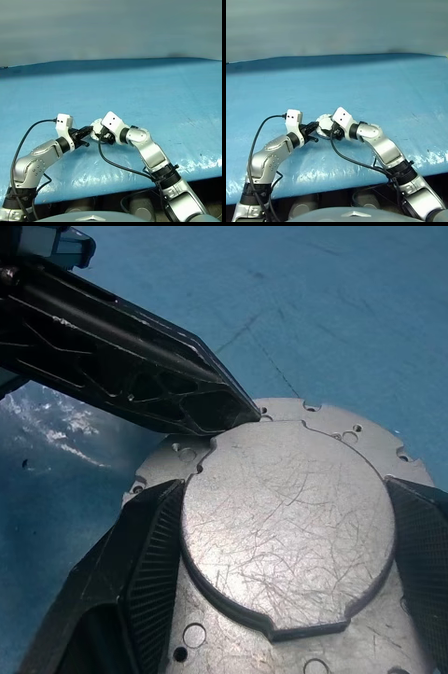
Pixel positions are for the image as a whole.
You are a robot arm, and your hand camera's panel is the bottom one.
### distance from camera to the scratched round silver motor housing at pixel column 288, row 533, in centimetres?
Around 9.1 cm.

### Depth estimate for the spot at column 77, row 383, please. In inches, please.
3.9 in from the camera.

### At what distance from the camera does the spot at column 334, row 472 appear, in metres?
That's 0.101 m.

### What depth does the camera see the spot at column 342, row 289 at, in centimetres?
The depth is 24.0 cm.

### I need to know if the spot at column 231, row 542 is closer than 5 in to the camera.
yes

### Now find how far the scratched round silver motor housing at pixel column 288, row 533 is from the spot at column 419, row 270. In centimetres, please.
They're about 25.7 cm apart.

